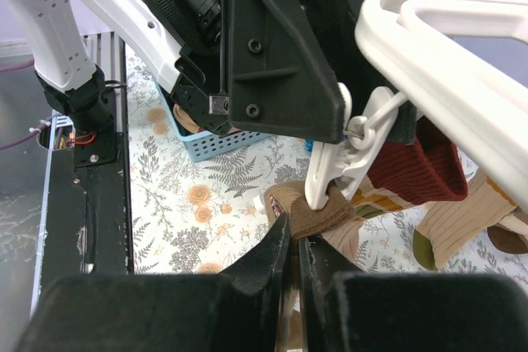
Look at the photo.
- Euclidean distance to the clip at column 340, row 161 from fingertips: 4.5 cm
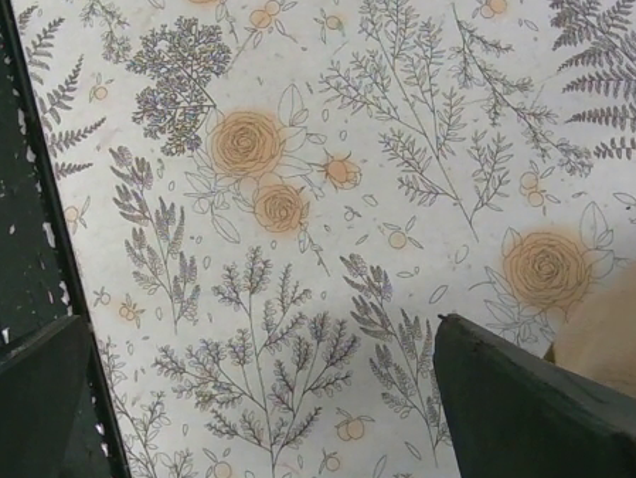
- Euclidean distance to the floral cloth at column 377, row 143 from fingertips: 21.2 cm
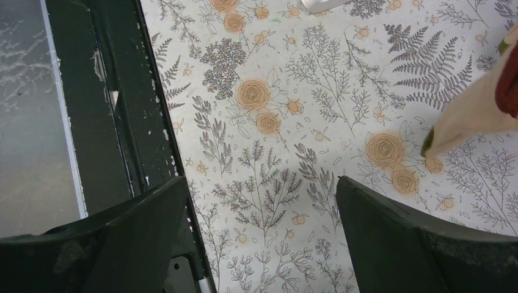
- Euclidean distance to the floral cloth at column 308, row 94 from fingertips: 20.7 cm
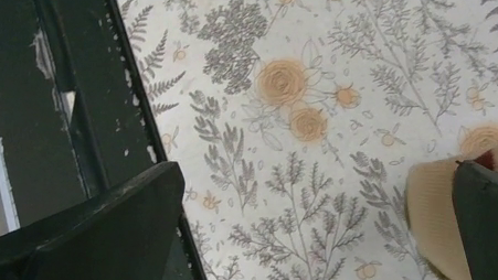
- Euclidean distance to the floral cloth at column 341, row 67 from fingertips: 25.0 cm
